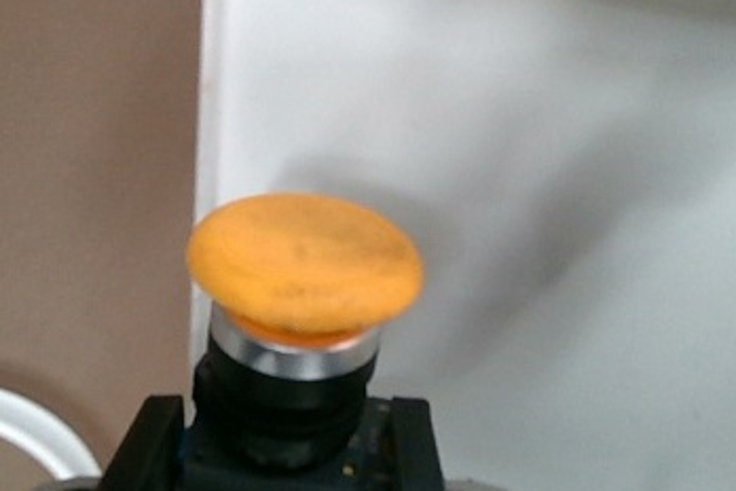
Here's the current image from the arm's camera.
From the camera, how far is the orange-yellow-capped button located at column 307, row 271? Approx. 13.1 centimetres
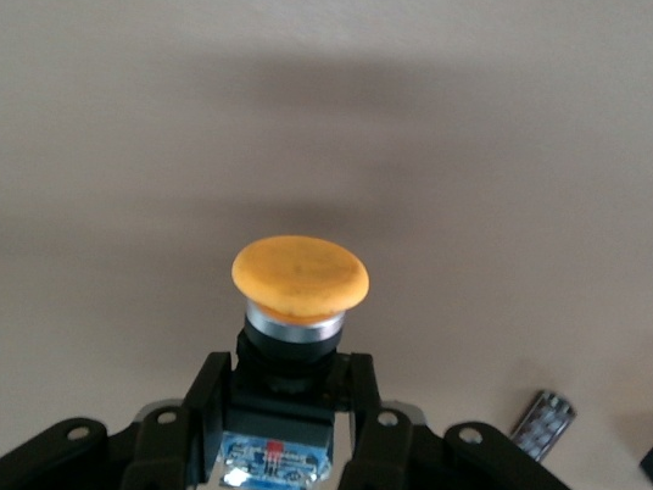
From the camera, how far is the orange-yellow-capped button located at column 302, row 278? Approx. 13.1 centimetres
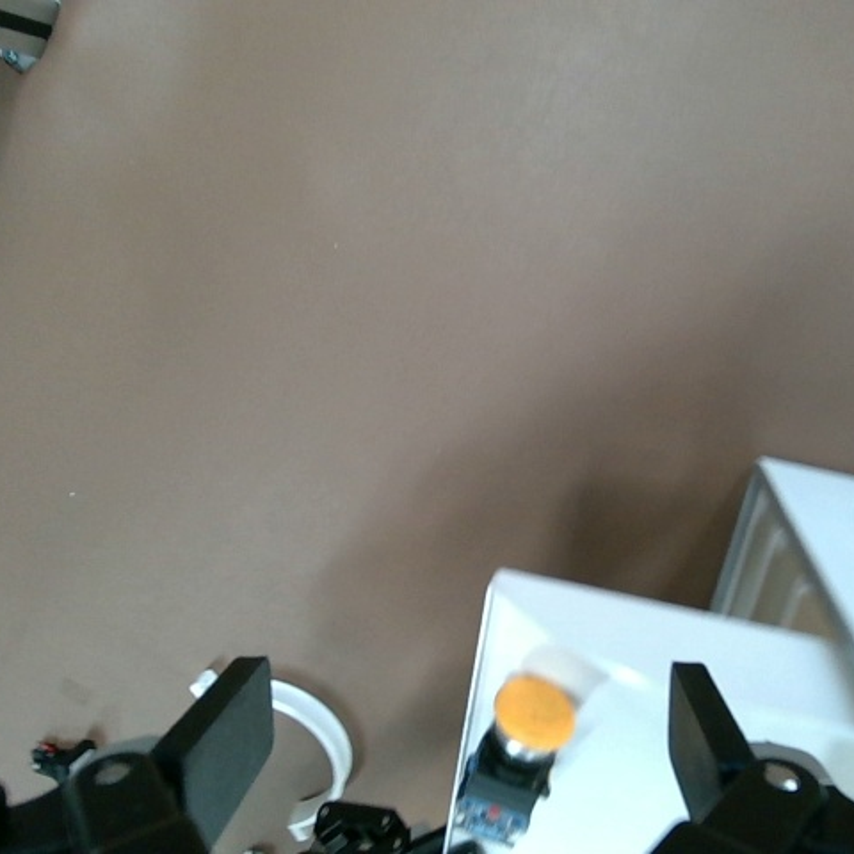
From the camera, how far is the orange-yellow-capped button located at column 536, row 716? Approx. 30.3 centimetres
